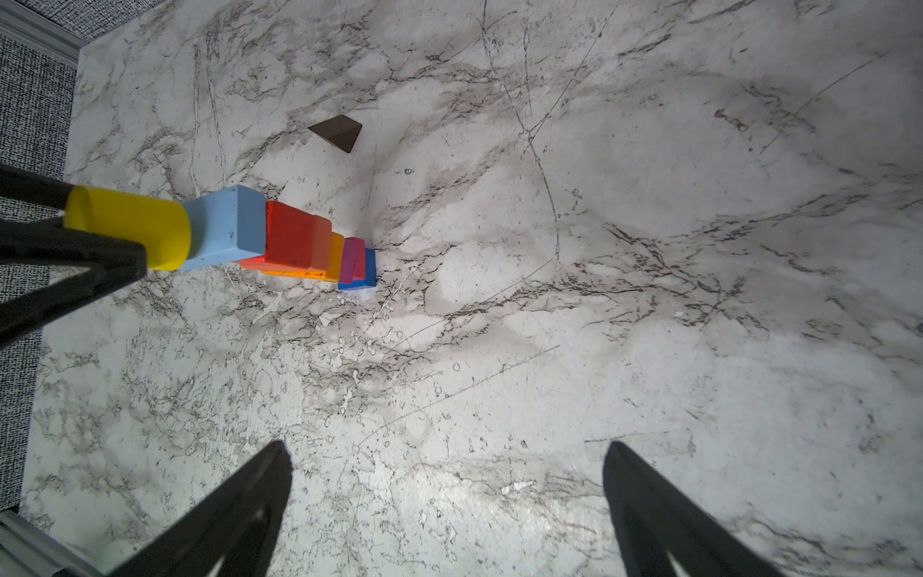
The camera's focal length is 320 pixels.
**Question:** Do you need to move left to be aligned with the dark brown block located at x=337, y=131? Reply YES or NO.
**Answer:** YES

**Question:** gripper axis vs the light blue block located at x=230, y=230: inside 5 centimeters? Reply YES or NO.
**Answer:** NO

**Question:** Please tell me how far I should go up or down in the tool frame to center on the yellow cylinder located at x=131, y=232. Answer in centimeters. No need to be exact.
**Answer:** up by 5 centimeters

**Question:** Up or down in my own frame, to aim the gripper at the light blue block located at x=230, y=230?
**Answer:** up

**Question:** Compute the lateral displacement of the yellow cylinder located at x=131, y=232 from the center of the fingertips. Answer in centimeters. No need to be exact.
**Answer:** left by 12 centimeters

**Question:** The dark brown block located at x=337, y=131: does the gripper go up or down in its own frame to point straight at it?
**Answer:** up

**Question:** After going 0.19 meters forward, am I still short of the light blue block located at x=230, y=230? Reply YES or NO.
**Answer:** NO

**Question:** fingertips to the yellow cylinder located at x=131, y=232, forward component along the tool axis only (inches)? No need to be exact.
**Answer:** roughly 2 inches

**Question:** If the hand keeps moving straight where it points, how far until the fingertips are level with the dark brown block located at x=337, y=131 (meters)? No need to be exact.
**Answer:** roughly 0.24 meters

